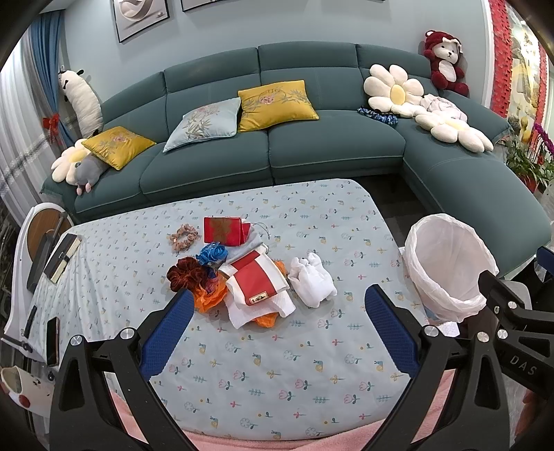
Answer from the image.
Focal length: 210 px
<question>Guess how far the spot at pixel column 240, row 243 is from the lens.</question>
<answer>39.6 centimetres.</answer>
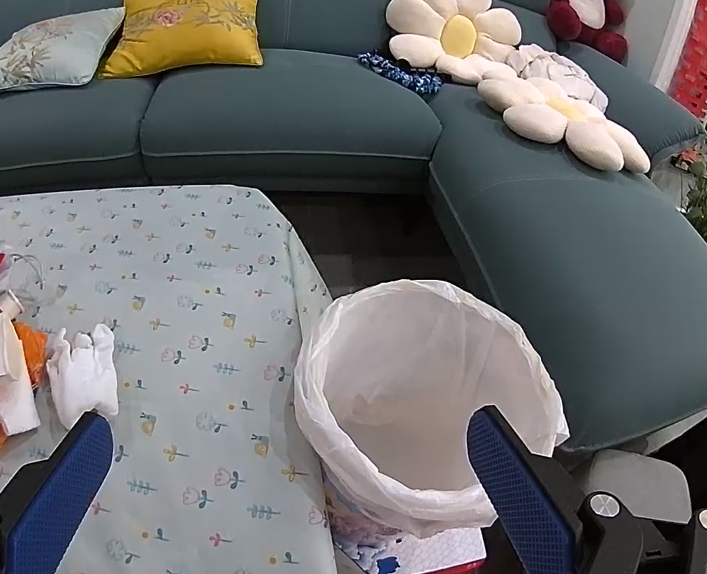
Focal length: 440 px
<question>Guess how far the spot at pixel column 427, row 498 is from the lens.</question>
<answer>29.7 centimetres.</answer>
